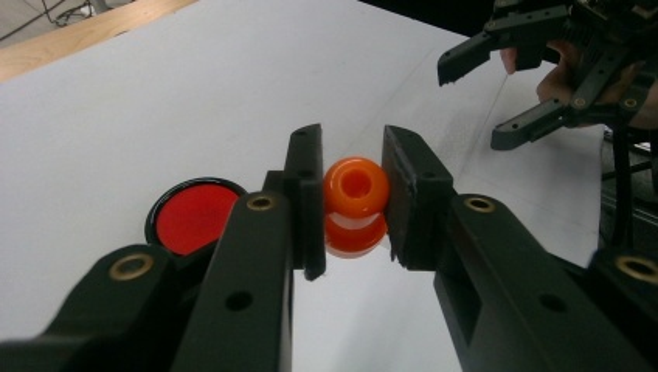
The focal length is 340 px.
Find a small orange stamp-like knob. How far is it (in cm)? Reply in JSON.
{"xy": [354, 185], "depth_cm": 10.5}
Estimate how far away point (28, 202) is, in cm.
22.6
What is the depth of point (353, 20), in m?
0.441
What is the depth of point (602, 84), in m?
0.192
